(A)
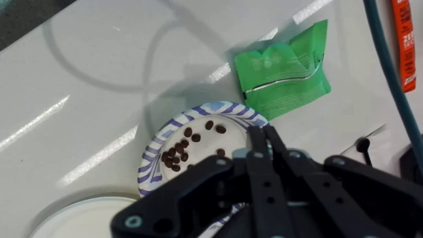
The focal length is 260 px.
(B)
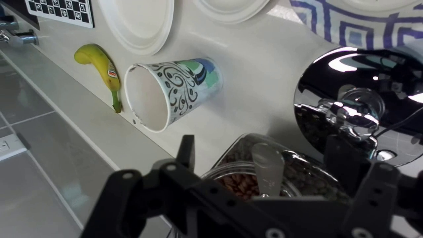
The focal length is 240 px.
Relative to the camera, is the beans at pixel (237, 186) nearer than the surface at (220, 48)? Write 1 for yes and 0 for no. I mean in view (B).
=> 1
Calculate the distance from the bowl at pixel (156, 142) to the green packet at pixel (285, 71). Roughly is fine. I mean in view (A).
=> Roughly 0.14 m
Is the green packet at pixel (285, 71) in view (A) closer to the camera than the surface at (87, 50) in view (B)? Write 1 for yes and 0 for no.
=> 1
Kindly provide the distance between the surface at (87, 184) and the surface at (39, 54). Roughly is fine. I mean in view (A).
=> Roughly 0.13 m
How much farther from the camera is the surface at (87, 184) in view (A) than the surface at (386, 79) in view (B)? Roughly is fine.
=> 0.06 m
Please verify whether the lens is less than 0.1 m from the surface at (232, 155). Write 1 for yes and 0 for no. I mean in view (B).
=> 0
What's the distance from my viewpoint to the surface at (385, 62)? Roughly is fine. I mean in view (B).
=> Roughly 0.21 m
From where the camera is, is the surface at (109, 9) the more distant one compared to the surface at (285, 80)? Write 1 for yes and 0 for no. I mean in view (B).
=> 1
